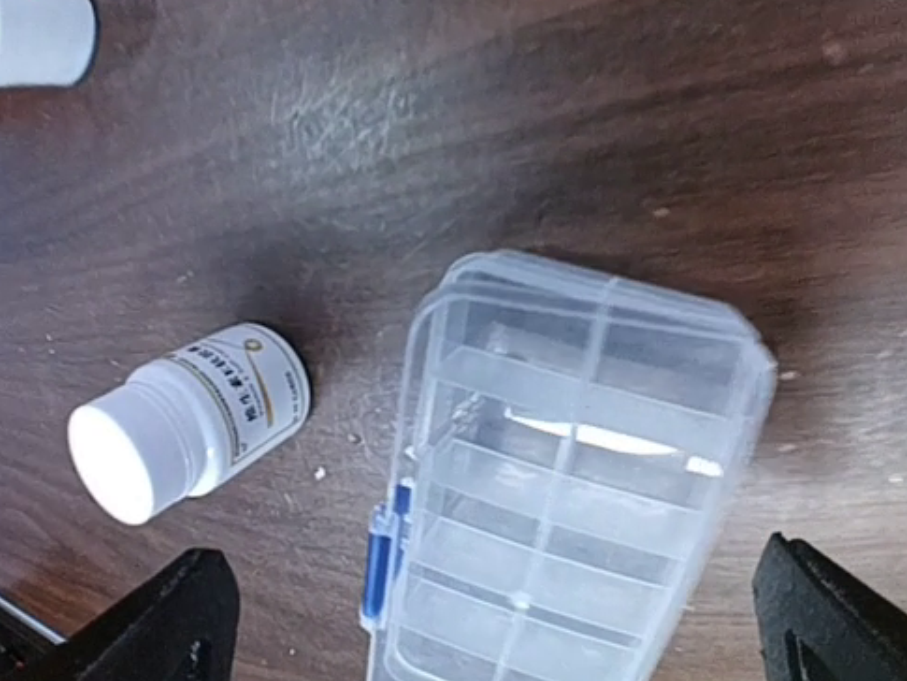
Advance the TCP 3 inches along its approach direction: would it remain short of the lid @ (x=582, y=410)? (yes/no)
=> no
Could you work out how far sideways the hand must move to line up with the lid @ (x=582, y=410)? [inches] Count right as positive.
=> 0.8
